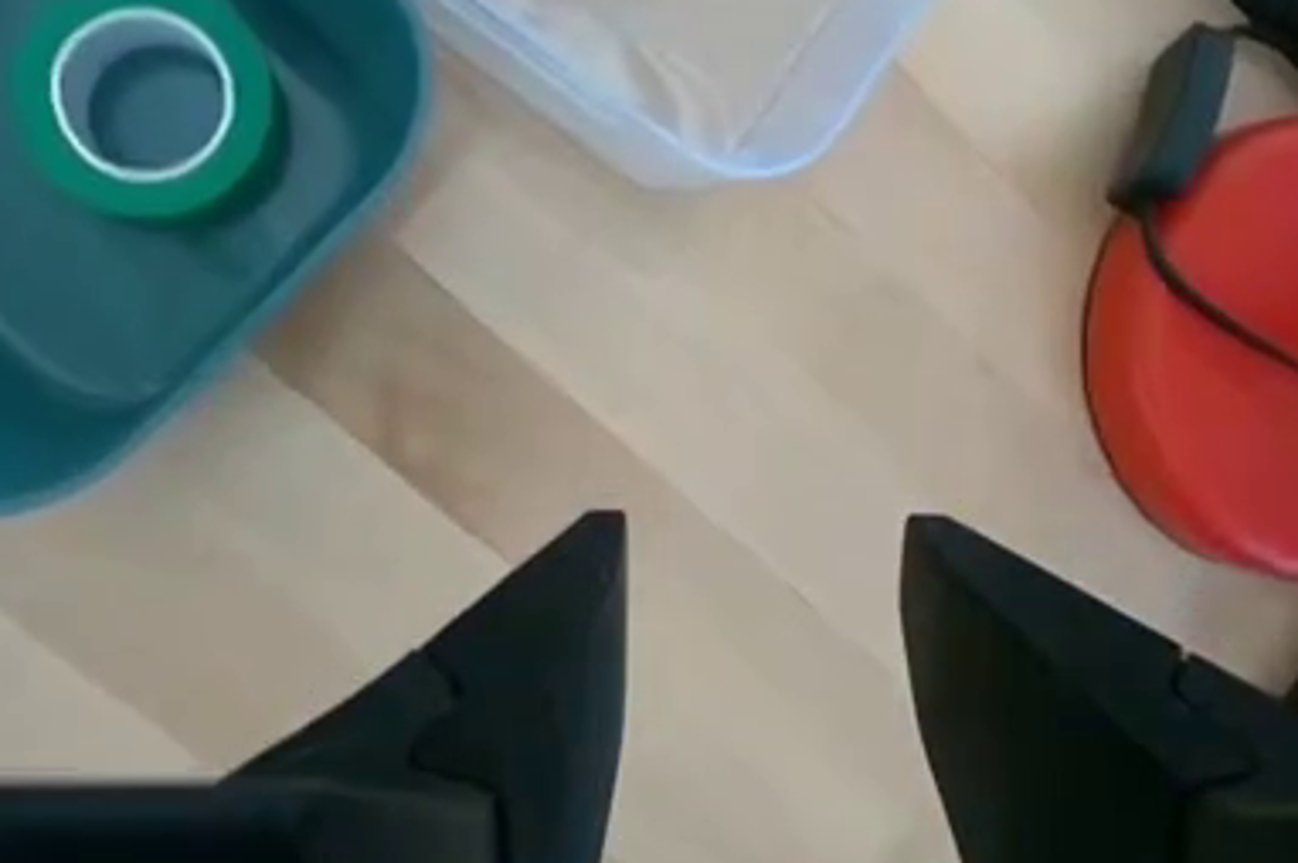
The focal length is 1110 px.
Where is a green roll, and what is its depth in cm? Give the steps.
Position in the image: (127, 15)
Edges: (15, 98), (276, 98)
Apparent size = 276 - 15 = 261 px
Physical size ≈ 6.1 cm
Depth = focal length × physical size / apparent size = 1110 × 6.1 / 261 = 25.9 cm
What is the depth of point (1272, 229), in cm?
33.5
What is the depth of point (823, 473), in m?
0.33
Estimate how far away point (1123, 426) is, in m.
0.34
